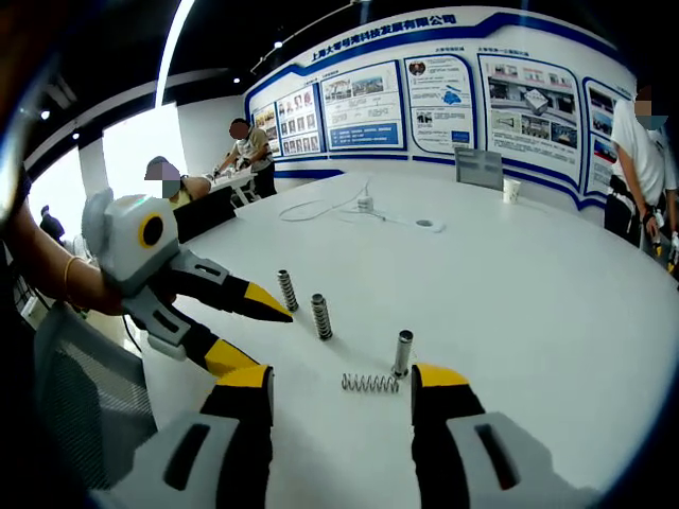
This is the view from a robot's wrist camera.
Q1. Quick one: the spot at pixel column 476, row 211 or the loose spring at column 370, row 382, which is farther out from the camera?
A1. the spot at pixel column 476, row 211

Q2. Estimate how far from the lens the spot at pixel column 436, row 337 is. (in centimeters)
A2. around 22.2cm

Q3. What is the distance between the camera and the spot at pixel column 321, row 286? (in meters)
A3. around 0.324m

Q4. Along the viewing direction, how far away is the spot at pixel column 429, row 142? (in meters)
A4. around 1.891m

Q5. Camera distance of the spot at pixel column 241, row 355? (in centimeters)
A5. around 13.2cm

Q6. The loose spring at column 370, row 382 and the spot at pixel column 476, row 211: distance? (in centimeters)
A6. around 58.0cm

